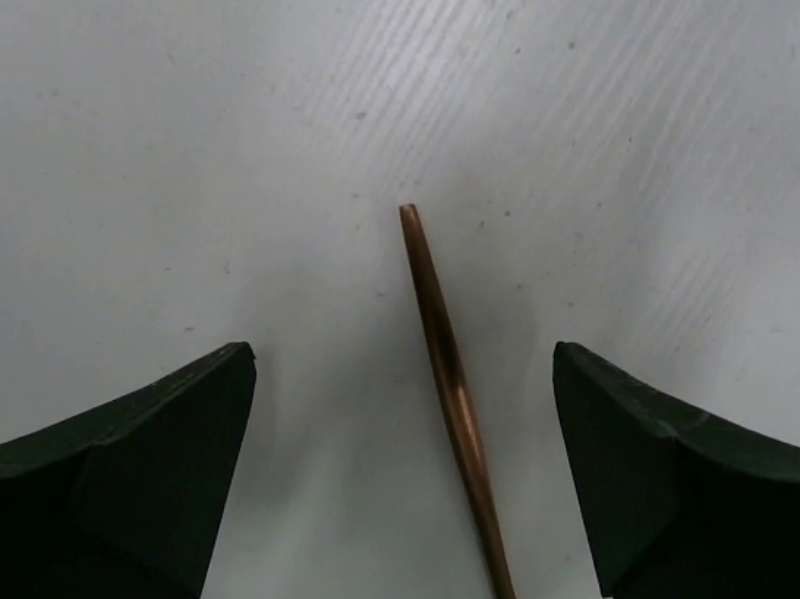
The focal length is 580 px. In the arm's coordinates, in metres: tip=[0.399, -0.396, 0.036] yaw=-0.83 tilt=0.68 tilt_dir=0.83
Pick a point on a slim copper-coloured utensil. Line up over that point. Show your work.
Slim copper-coloured utensil: pixel (438, 334)
Where the gripper would land: (404, 339)
Offset right in the picture ≈ 0.010 m
Offset up in the picture ≈ 0.002 m
Picture right, in the arm's axes = (cos(yaw), sin(yaw)) = (cos(-0.83), sin(-0.83)) = (0.675, -0.738)
Picture up, in the arm's axes = (-sin(yaw), cos(yaw)) = (0.738, 0.675)
Move = offset right * picture right + offset up * picture up = 0.010 * (0.675, -0.738) + 0.002 * (0.738, 0.675) = (0.008, -0.006) m
New position = tip + move = (0.399, -0.396) + (0.008, -0.006) = (0.407, -0.402) m
Distance to move = sqrt(0.008^2 + (-0.006)^2) = 0.010 m
Lined up before the move (within 0.02 m)? 0.010 < 0.02, so yes
